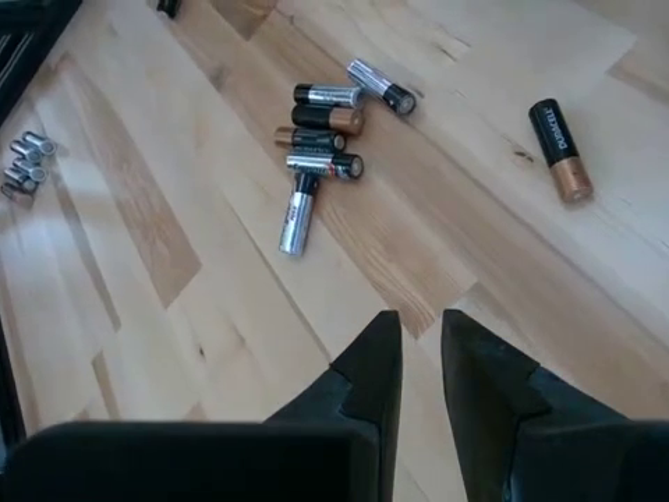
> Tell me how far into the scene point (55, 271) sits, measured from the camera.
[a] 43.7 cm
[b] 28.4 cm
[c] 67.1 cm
[a] 43.7 cm
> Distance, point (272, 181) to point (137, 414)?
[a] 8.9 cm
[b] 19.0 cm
[b] 19.0 cm
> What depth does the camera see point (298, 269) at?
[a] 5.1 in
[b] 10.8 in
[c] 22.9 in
[b] 10.8 in
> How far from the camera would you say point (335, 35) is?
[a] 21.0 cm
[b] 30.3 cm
[b] 30.3 cm
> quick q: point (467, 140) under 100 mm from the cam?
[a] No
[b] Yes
[a] No
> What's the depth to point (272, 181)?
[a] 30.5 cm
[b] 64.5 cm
[a] 30.5 cm
